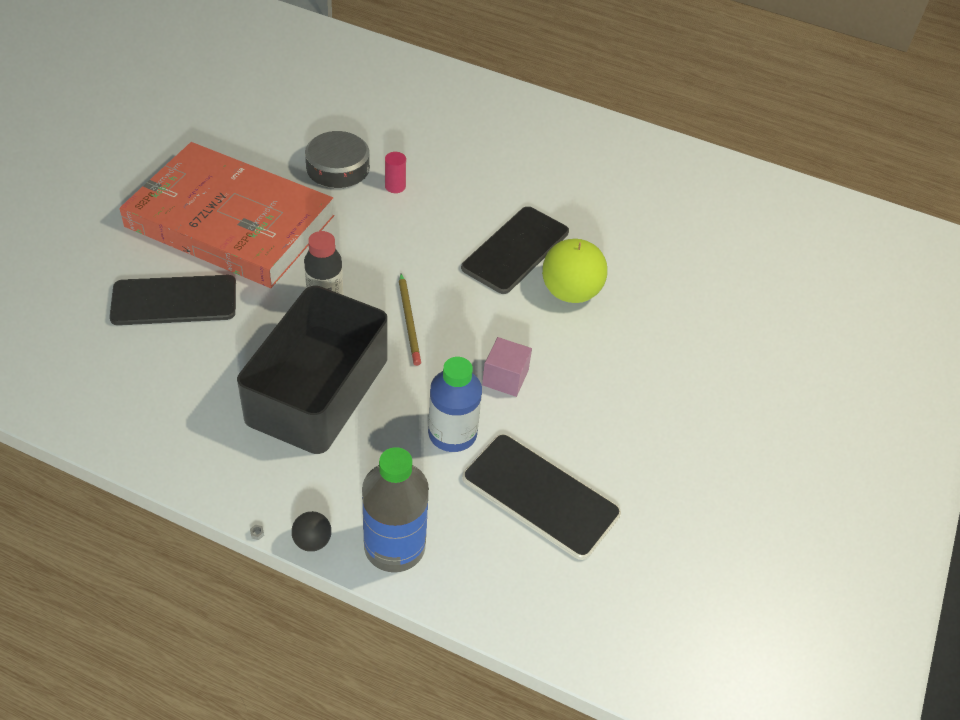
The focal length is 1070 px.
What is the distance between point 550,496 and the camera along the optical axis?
1124 mm

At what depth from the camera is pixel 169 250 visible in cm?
132.7

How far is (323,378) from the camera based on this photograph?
1.210 meters

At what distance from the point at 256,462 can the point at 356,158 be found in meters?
0.469

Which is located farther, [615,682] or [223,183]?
[223,183]

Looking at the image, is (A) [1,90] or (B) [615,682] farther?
(A) [1,90]

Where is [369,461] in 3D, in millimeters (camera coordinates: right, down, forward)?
(-119, 109, 1146)

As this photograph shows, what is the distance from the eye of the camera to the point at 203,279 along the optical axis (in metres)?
1.288

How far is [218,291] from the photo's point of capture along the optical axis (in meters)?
1.277

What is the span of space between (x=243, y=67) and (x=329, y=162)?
11.38 inches

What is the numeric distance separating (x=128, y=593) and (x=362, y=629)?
382mm

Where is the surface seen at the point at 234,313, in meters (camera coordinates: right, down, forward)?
(-0.290, -0.055, 1.260)

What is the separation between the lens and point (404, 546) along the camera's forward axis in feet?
3.373

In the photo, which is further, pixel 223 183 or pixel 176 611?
pixel 176 611

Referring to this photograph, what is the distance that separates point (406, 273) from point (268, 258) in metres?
0.169

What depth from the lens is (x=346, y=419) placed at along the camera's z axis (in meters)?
1.173

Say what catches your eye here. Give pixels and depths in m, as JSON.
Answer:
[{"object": "phone", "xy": [542, 496], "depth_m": 1.123}]

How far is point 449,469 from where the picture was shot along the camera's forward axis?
114.7cm
